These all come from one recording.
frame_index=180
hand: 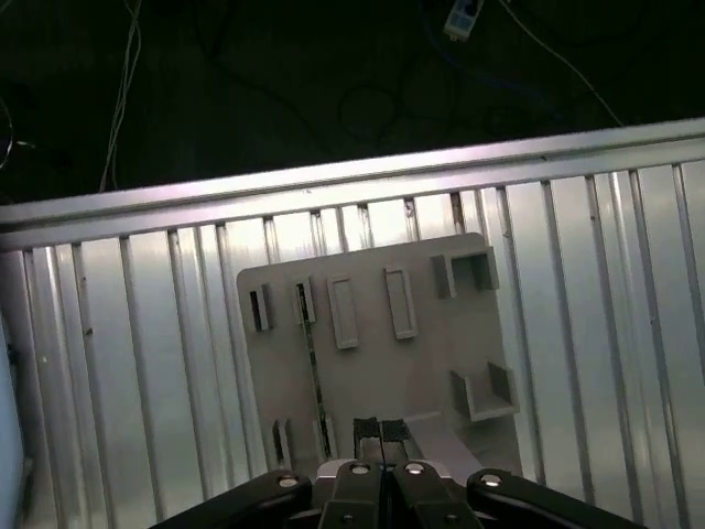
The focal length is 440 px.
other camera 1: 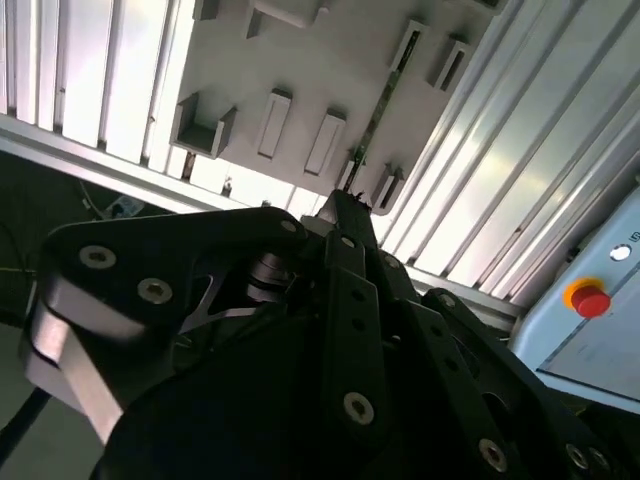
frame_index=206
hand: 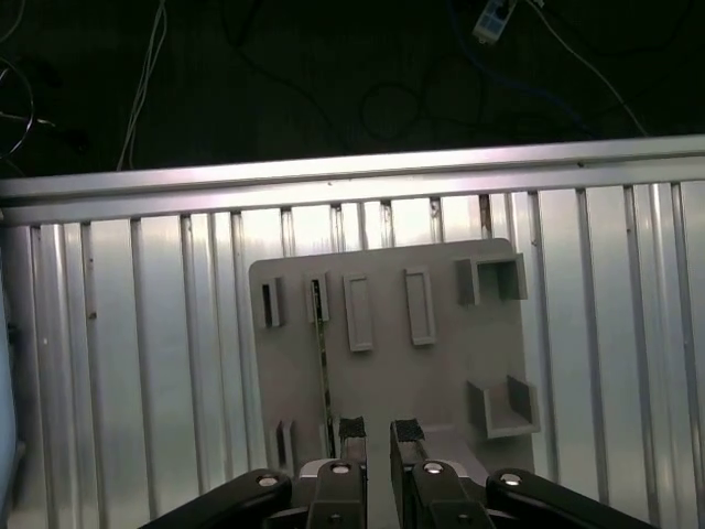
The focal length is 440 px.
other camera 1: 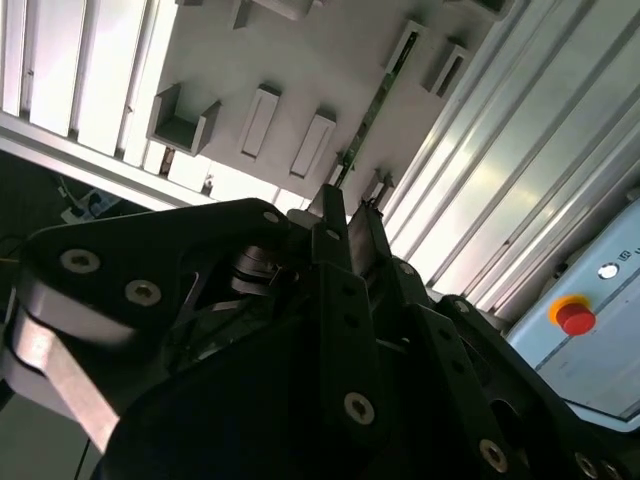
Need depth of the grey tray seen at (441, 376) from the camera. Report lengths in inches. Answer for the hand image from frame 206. 13.3 in
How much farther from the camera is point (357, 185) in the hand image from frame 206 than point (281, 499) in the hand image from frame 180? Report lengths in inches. 9.8 in
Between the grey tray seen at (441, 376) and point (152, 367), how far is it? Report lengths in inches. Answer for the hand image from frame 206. 9.0 in
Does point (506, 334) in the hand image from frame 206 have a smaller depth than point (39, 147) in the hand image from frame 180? yes
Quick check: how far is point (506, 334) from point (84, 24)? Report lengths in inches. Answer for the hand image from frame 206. 55.6 in
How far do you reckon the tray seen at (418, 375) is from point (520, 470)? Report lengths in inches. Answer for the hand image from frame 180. 4.7 in
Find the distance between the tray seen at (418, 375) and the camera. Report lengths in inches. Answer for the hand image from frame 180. 14.1 in
